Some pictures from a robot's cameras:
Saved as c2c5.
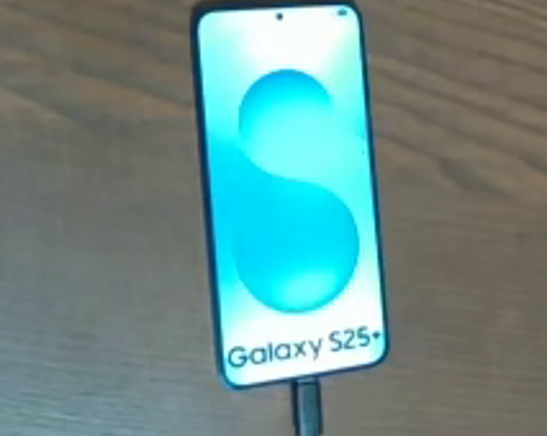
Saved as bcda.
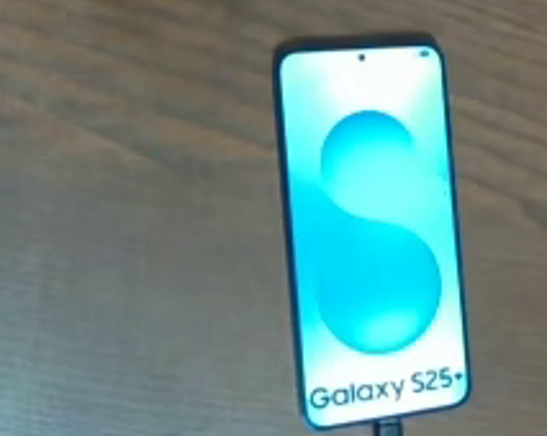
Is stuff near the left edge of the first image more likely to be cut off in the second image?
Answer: No
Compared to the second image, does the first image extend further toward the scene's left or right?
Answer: Right
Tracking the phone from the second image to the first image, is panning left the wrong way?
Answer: No
